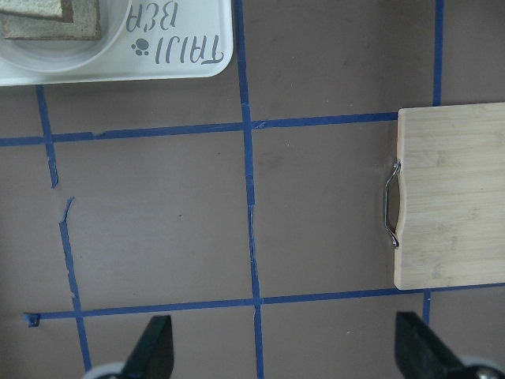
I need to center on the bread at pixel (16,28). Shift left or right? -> left
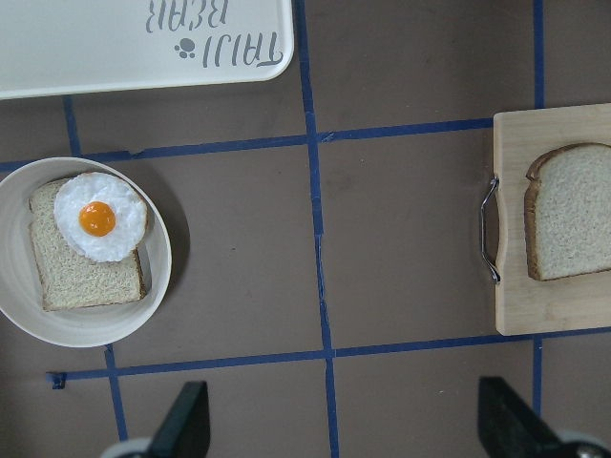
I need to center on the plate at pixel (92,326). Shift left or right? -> left
